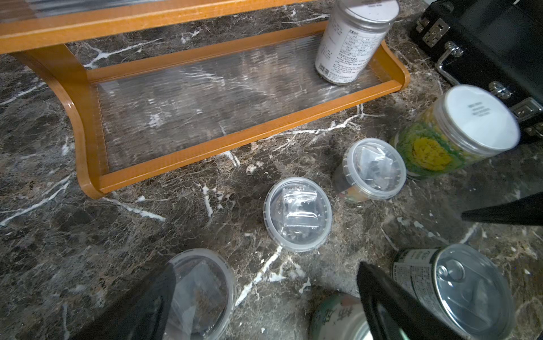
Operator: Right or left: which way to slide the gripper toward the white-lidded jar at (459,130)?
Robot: Right, that's it.
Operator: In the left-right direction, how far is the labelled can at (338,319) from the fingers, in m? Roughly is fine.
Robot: 0.06 m to the right, more or less.
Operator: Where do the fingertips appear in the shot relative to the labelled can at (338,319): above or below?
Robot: In the shot, the fingertips are above the labelled can at (338,319).
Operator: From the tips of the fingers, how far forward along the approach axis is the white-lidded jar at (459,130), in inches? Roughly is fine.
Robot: 5 in in the pointing direction.
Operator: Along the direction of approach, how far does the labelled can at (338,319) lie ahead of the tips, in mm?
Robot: I'd say 30 mm.
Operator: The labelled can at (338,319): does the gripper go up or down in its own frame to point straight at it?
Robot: For pointing at the labelled can at (338,319), the required vertical shift in the gripper's own frame is down.
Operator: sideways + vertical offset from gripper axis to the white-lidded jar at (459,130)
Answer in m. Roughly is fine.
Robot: It's 0.21 m to the right and 0.03 m up in the gripper's frame.
